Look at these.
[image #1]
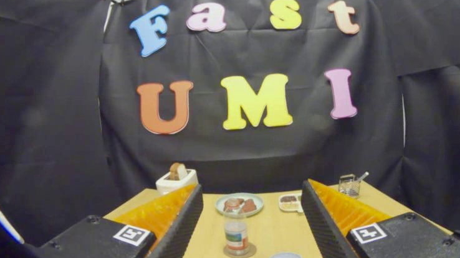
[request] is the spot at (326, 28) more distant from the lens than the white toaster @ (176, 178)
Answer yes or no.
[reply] Yes.
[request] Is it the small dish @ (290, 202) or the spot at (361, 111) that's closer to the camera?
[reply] small dish @ (290, 202)
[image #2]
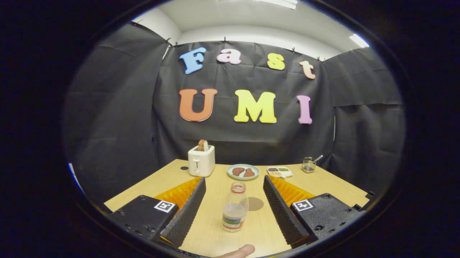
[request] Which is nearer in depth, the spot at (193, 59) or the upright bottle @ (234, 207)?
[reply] upright bottle @ (234, 207)
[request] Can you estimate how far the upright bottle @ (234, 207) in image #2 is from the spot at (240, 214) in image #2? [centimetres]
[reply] 3.4
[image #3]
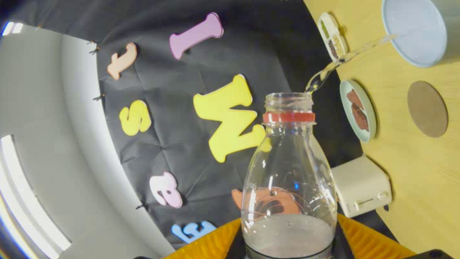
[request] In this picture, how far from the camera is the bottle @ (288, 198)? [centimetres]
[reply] 9.7
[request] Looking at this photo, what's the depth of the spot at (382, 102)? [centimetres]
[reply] 38.4
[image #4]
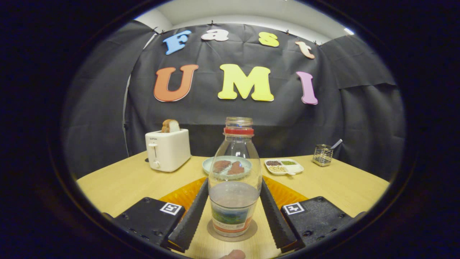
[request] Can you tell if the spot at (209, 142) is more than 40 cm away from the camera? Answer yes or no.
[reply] Yes.
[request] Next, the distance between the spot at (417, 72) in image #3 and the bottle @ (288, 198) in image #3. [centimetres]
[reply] 29.9
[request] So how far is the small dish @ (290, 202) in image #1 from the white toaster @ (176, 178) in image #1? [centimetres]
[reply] 48.4
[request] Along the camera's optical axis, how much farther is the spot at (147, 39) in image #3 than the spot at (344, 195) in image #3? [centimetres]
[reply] 55.4
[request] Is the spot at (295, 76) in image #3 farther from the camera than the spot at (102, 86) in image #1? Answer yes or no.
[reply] No.
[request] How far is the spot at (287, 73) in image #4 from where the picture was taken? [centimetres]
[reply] 67.9
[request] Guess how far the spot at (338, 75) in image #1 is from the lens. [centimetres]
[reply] 96.8
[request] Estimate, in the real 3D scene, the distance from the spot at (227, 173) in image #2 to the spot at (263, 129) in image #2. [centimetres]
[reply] 47.2
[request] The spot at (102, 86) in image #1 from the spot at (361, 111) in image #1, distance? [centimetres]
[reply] 151.9
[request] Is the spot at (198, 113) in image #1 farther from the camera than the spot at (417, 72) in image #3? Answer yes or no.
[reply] Yes.
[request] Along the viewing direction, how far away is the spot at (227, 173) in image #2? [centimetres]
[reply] 67.9
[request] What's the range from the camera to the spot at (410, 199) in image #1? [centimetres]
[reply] 83.5
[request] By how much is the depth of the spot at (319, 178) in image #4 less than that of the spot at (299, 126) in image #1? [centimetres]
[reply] 67.7
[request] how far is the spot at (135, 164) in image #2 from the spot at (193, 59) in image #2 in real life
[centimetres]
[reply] 119.7
